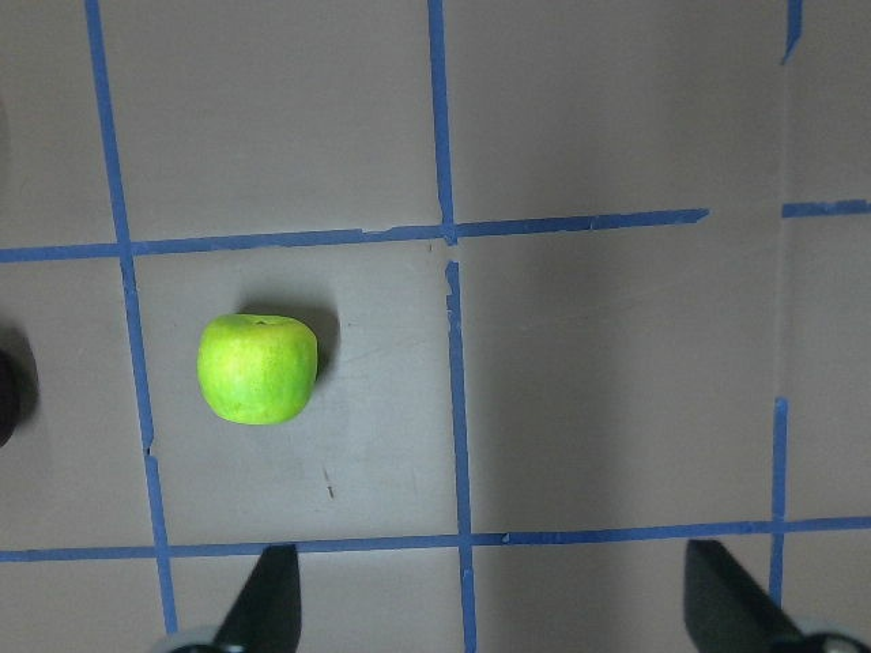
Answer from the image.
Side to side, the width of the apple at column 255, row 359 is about 7.5cm.
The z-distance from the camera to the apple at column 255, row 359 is 39.8cm.
